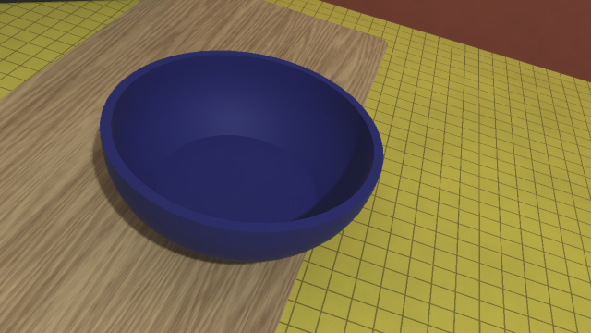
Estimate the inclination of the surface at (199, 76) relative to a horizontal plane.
80°.
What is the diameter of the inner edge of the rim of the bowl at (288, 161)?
13 cm.
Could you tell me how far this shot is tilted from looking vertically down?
49°.
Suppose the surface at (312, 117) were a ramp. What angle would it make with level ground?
66°.
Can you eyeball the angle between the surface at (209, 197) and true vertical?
90°.
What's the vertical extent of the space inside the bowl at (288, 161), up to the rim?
4 cm.
